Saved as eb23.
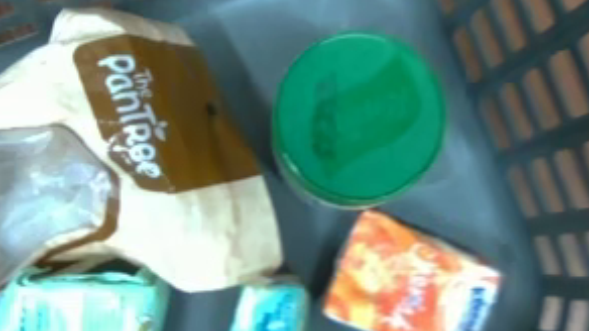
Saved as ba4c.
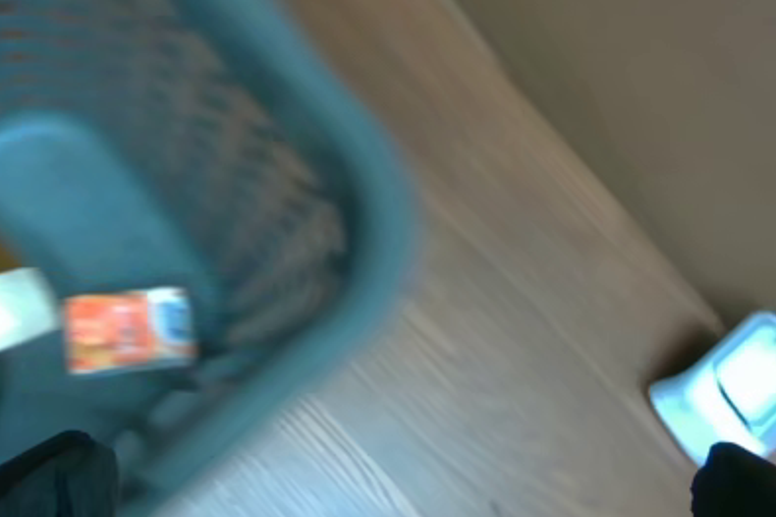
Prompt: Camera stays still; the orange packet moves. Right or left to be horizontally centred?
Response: right

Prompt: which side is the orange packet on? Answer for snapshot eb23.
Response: right

